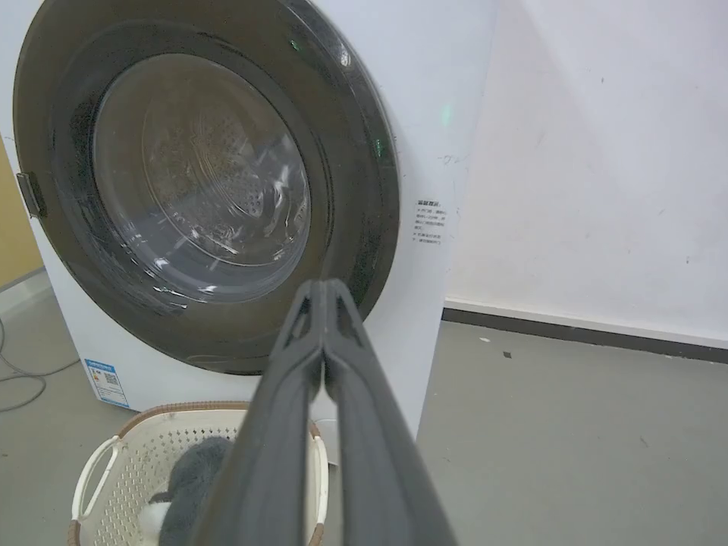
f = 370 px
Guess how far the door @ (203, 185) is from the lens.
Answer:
approx. 47.4 centimeters
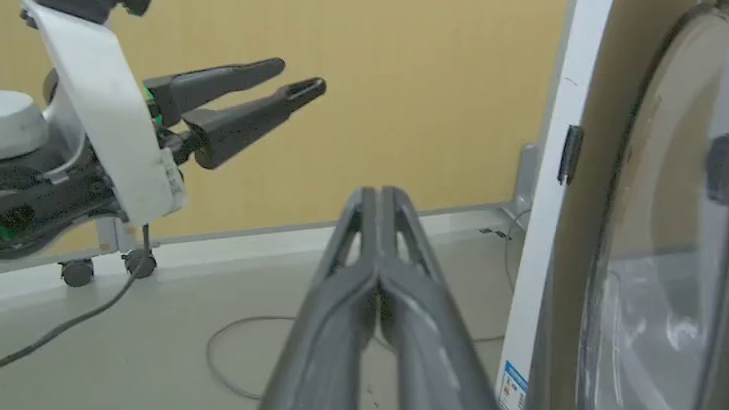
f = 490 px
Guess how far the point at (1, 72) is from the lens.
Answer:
approx. 80.9 centimeters
